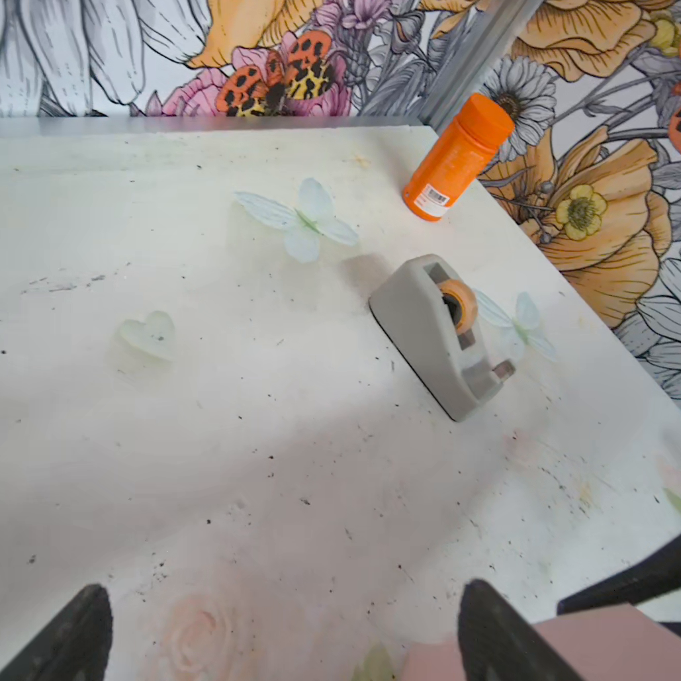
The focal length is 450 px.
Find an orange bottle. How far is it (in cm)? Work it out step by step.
Position in the image: (478, 130)
Edge pixels: (435, 143), (477, 175)
Span in pixels = √((477 − 435)² + (175 − 143)²) = 53 px
True span ≈ 5.0 cm
Distance = focal length × true span ÷ span in pixels = 450 × 5.0 ÷ 53 = 42.5 cm
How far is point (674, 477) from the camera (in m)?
0.435
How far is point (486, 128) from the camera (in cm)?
41.2
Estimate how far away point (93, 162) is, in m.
0.330
